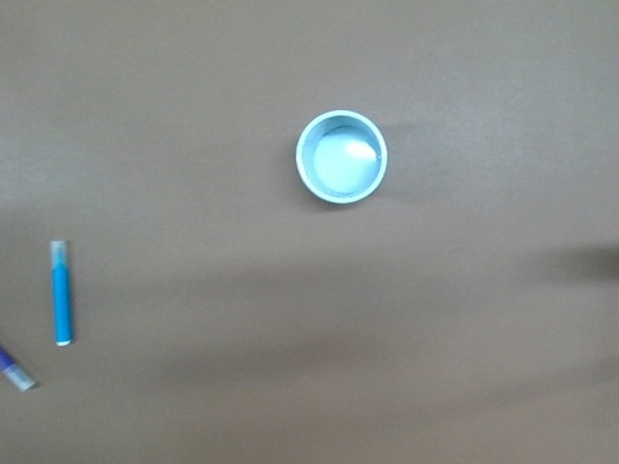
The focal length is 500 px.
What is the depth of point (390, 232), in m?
0.604
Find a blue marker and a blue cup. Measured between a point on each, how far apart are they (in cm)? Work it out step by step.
Blue marker: pixel (63, 326), depth ~ 61.5 cm
Blue cup: pixel (342, 148), depth ~ 57.3 cm
Gap across the image ~ 41.0 cm
Depth gap = 61.5 - 57.3 = 4.2 cm
Distance = sqrt(gap across the image**2 + depth gap**2) = sqrt(41.0**2 + 4.2**2) = 41.2 cm
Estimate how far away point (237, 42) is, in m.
0.558
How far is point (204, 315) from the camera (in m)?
0.624
